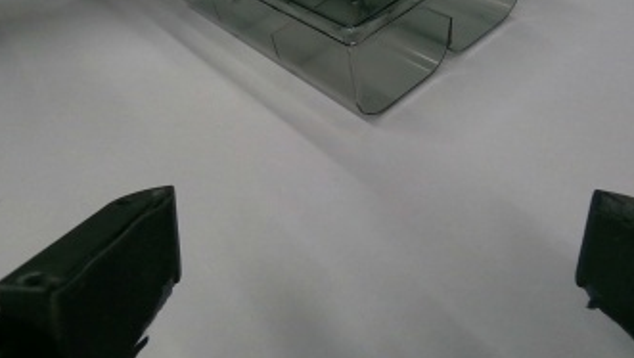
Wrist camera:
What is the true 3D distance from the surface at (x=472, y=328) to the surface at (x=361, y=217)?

5.5 cm

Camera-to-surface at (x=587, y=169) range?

15.5 cm

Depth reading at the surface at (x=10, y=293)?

5.5 cm

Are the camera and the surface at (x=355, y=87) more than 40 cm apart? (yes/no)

no

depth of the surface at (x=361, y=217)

16.1 cm

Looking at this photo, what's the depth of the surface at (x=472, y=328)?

12.8 cm

